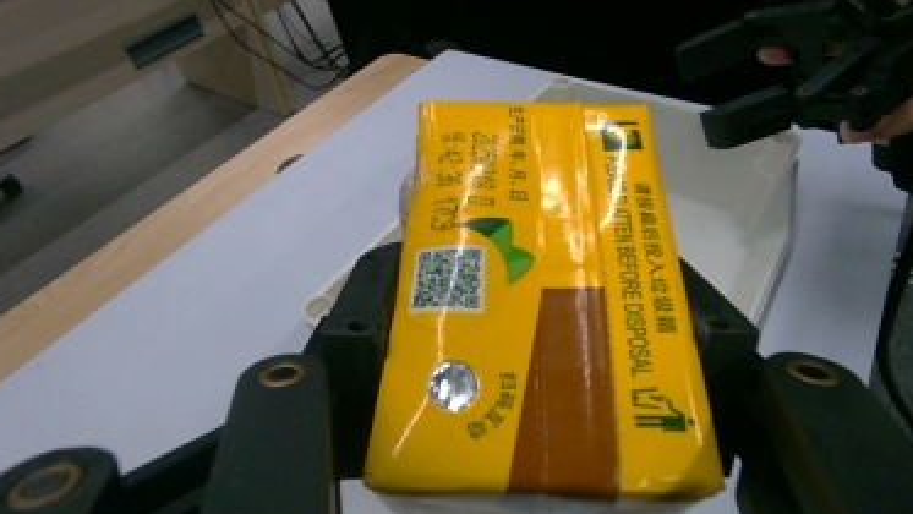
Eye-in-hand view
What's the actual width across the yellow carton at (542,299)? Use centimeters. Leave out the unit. 4.2
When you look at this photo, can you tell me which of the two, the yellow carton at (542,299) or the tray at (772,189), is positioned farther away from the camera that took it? tray
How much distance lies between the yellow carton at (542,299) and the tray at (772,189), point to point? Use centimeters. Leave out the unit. 35.1
